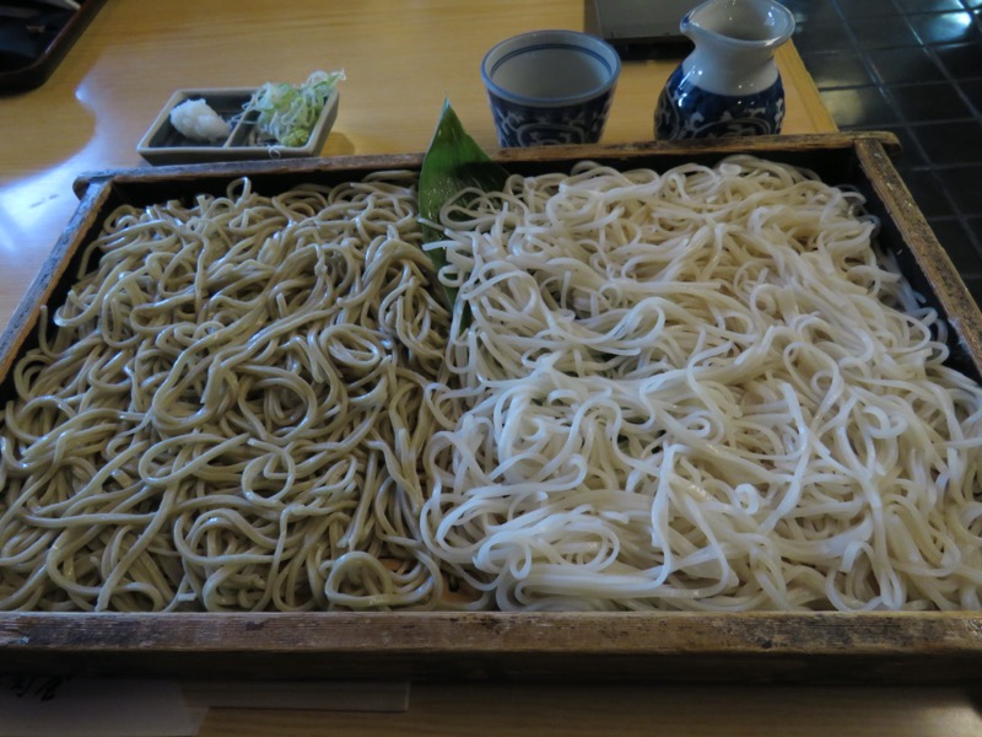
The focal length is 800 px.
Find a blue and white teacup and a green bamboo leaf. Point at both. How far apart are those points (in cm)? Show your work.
Blue and white teacup: at (550, 87), depth: about 48.9 cm
Green bamboo leaf: at (452, 178), depth: about 45.2 cm
Gap in the image plane: about 8.7 cm
Depth gap = 48.9 - 45.2 = 3.7 cm
Distance = sqrt(gap in the image plane^2 + depth gap^2) = sqrt(8.7^2 + 3.7^2) = 9.5 cm
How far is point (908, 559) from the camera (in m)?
0.320
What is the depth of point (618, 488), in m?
0.350
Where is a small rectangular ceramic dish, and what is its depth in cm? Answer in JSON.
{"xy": [237, 139], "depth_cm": 51.9}
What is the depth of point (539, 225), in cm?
42.6
